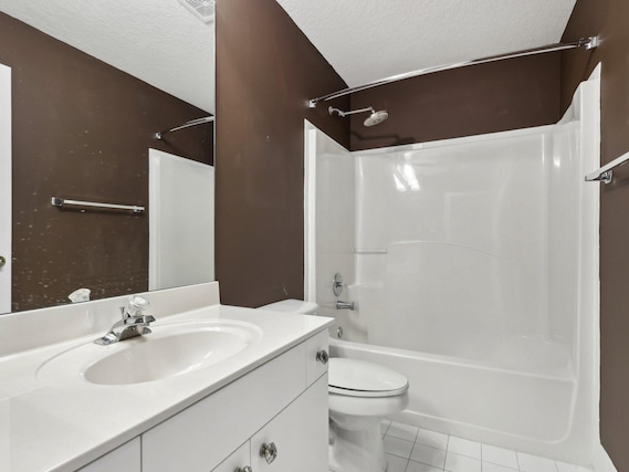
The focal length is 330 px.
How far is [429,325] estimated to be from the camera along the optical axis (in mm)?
2345

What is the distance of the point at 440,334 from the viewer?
7.60ft

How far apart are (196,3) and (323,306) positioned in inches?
65.3

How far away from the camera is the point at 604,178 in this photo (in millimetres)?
1354

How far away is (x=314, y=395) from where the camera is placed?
95 centimetres

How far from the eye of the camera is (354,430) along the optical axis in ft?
4.71

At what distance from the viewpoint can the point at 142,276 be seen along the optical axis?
1010 mm

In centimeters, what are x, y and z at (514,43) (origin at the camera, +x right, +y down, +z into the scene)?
(130, -125, 216)

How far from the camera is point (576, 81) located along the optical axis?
1.82 metres

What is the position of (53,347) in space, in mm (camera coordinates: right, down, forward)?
(-618, 264, 755)

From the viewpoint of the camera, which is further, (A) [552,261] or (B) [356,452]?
(A) [552,261]

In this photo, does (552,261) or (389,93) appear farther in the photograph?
(389,93)

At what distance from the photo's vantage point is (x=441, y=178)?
7.88 ft

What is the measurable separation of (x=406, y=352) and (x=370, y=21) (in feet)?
6.18

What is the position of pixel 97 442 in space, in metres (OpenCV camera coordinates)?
(-0.27, 0.25, 0.39)

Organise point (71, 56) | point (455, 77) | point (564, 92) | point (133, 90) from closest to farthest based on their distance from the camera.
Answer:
point (71, 56) → point (133, 90) → point (564, 92) → point (455, 77)

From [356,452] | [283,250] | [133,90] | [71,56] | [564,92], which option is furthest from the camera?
[564,92]

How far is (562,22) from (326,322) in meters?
2.26

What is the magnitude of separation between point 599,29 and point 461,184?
1053 mm

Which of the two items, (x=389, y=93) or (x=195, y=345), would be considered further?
(x=389, y=93)

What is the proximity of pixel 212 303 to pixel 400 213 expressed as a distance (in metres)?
1.70

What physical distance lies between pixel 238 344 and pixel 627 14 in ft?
5.84

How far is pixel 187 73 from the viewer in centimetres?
120
